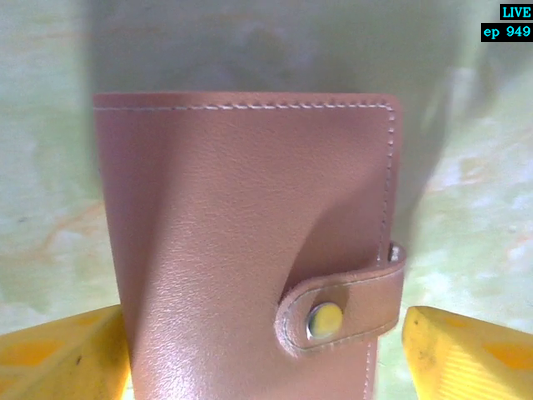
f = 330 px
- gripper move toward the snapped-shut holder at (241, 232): Left: 0.6 cm / up: 3.1 cm / back: 1.0 cm
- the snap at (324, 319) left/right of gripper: Right
